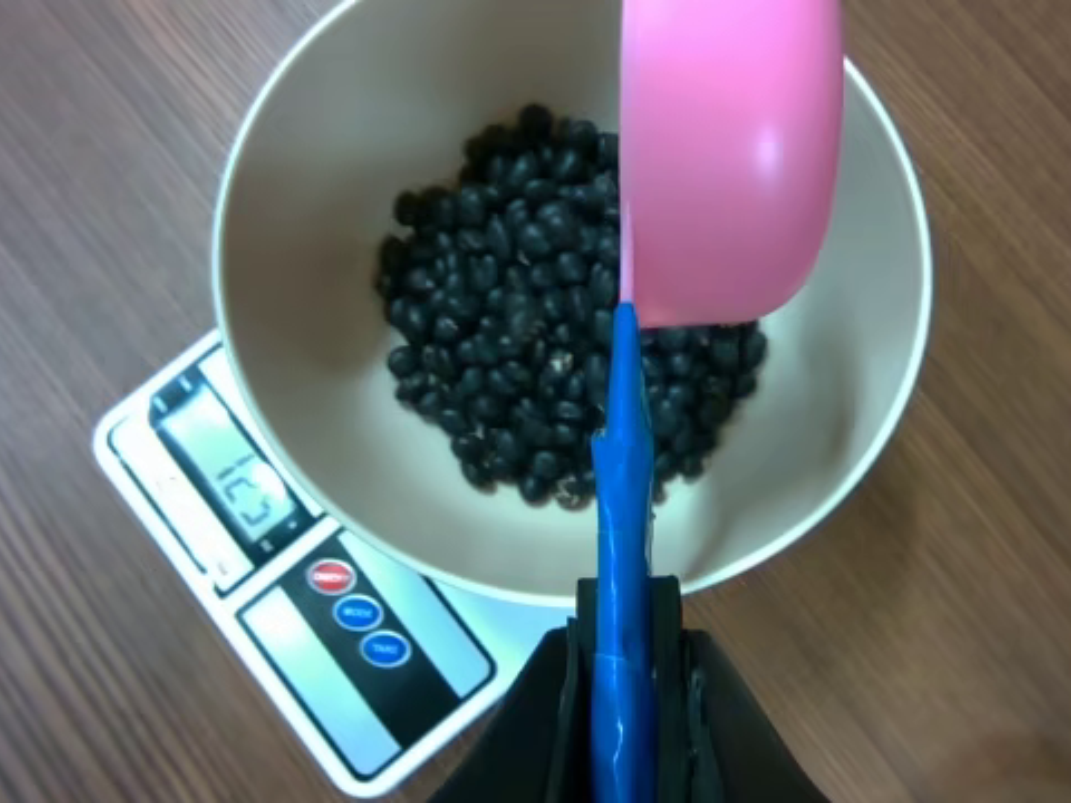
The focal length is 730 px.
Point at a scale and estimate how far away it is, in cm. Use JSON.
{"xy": [384, 654], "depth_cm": 22.5}
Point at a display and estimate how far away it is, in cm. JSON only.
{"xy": [251, 498], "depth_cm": 23.2}
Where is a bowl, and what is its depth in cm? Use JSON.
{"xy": [413, 70], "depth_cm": 19.8}
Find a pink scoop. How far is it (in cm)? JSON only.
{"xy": [732, 63], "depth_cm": 10.9}
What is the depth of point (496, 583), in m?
0.155
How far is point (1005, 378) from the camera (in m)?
0.282
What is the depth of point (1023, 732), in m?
0.256
